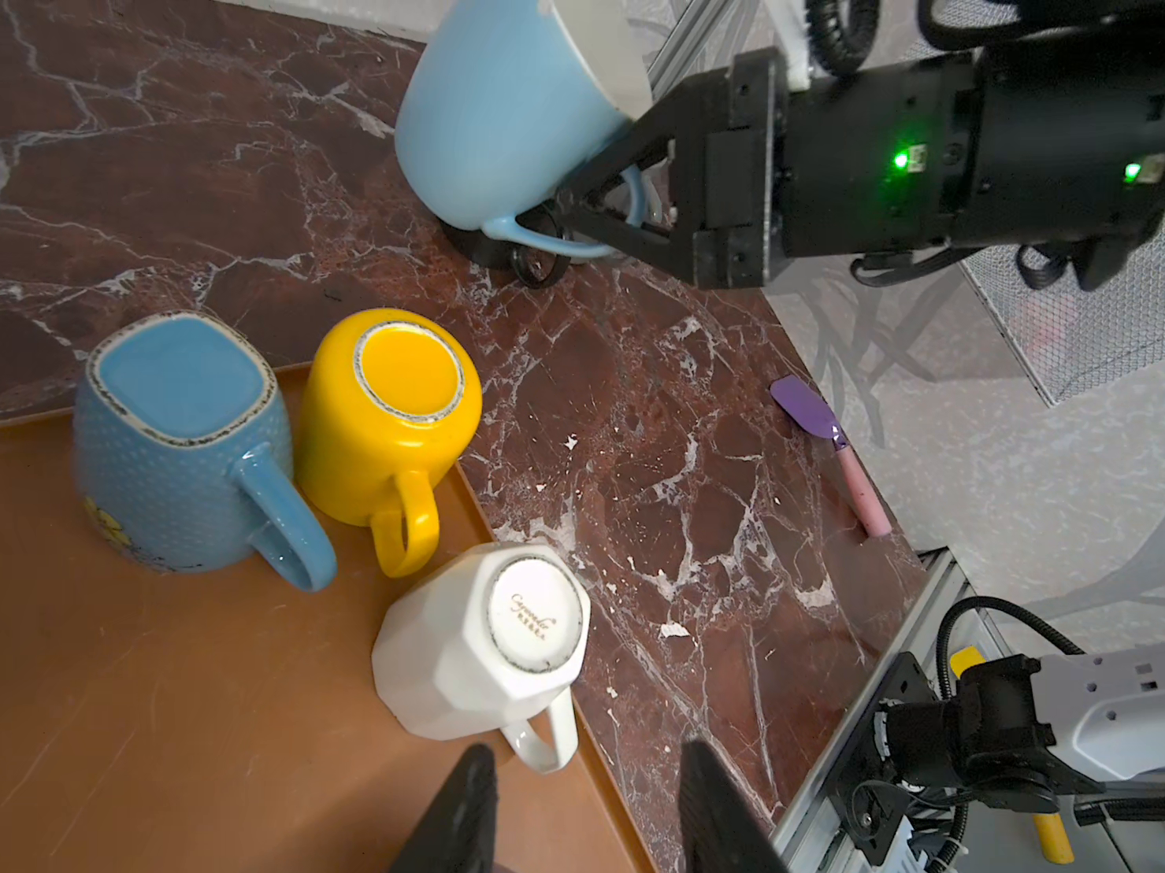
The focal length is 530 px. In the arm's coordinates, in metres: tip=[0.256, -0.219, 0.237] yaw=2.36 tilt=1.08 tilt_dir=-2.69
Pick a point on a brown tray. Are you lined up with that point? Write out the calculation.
Brown tray: pixel (127, 759)
Going straight down, the gripper lands at: (347, 789)
Error right in the picture ≈ -0.089 m
Error up in the picture ≈ 0.012 m
Picture right, in the arm's axes = (cos(yaw), sin(yaw)) = (cos(2.36), sin(2.36)) = (-0.710, 0.704)
Picture up, in the arm's axes = (-sin(yaw), cos(yaw)) = (-0.704, -0.710)
Move = error right × picture right + error up × picture up = -0.089 × (-0.710, 0.704) + 0.012 × (-0.704, -0.710) = (0.055, -0.071) m
Goal = tip + move = (0.256, -0.219) + (0.055, -0.071) = (0.311, -0.290) m
Distance to move = √(0.055² + (-0.071)²) = 0.090 m
Lined up (within 0.02 m)? 0.090 ≥ 0.02, so no
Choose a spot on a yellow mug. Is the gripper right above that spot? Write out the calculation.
Yellow mug: pixel (389, 418)
Going straight down, the gripper lands at: (347, 789)
Error right in the picture ≈ -0.028 m (measured parallel to the ground, though from here the point appears right of the landing spot)
Error up in the picture ≈ 0.134 m
Picture right, in the arm's axes = (cos(yaw), sin(yaw)) = (cos(2.36), sin(2.36)) = (-0.710, 0.704)
Picture up, in the arm's axes = (-sin(yaw), cos(yaw)) = (-0.704, -0.710)
Move = error right × picture right + error up × picture up = -0.028 × (-0.710, 0.704) + 0.134 × (-0.704, -0.710) = (-0.074, -0.115) m
Goal = tip + move = (0.256, -0.219) + (-0.074, -0.115) = (0.182, -0.334) m
Distance to move = √((-0.074)² + (-0.115)²) = 0.137 m
Lined up (within 0.02 m)? 0.137 ≥ 0.02, so no
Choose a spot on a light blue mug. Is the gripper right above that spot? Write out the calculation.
Light blue mug: pixel (179, 421)
Going straight down, the gripper lands at: (347, 789)
Error right in the picture ≈ -0.096 m
Error up in the picture ≈ 0.106 m
Picture right, in the arm's axes = (cos(yaw), sin(yaw)) = (cos(2.36), sin(2.36)) = (-0.710, 0.704)
Picture up, in the arm's axes = (-sin(yaw), cos(yaw)) = (-0.704, -0.710)
Move = error right × picture right + error up × picture up = -0.096 × (-0.710, 0.704) + 0.106 × (-0.704, -0.710) = (-0.006, -0.143) m
Goal = tip + move = (0.256, -0.219) + (-0.006, -0.143) = (0.250, -0.362) m
Distance to move = √((-0.006)² + (-0.143)²) = 0.143 m
Lined up (within 0.02 m)? 0.143 ≥ 0.02, so no
